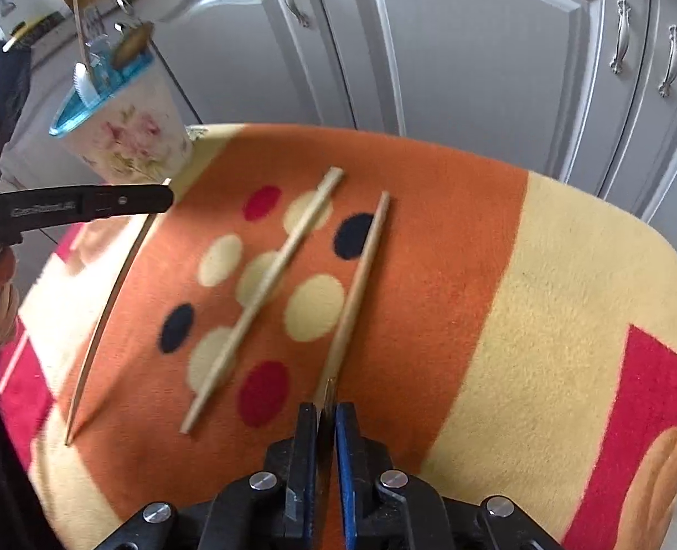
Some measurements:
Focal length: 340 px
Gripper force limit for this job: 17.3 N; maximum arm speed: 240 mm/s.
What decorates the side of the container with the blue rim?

A pink floral pattern.

Camera-to-point at 590,394 range (cm)? A rough figure will do. Digits only.

13

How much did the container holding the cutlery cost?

Can't tell from the photo.

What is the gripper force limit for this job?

The gripper force limit is 17.3 N.

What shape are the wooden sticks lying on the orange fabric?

They are long, thin and straight.

